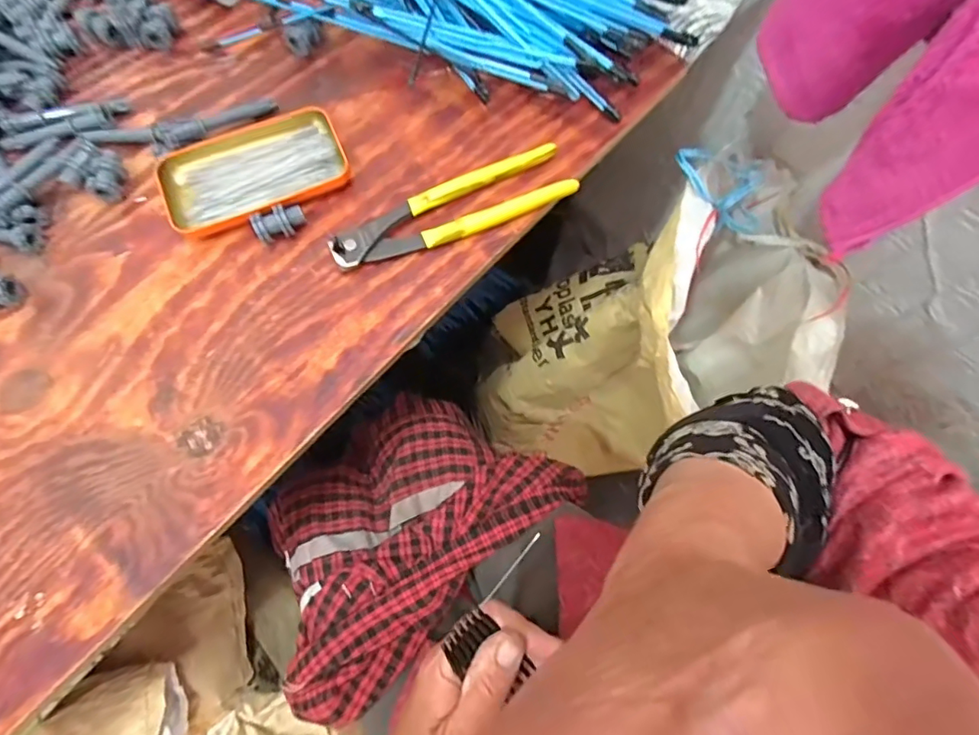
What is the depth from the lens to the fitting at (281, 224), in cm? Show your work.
Edges: (254, 234), (304, 213)
True span across the line of sight ≈ 4.2 cm
Apparent span = √((304 − 254)² + (234 − 213)²) = 54 px
Focal length ≈ 510 px
Depth = focal length × true span ÷ apparent span = 510 × 4.2 ÷ 54 = 39.7 cm
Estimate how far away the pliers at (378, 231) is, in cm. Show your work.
Edges: (341, 269), (569, 178)
True span across the line of sight ≈ 19.8 cm
Apparent span = √((569 − 341)² + (269 − 178)²) = 245 px
Depth = focal length × true span ÷ apparent span = 510 × 19.8 ÷ 245 = 41.2 cm
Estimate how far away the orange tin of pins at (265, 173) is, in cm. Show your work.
Edges: (164, 205), (340, 141)
True span across the line of sight ≈ 15.3 cm
Apparent span = √((340 − 164)² + (205 − 141)²) = 187 px
Depth = focal length × true span ÷ apparent span = 510 × 15.3 ÷ 187 = 41.7 cm
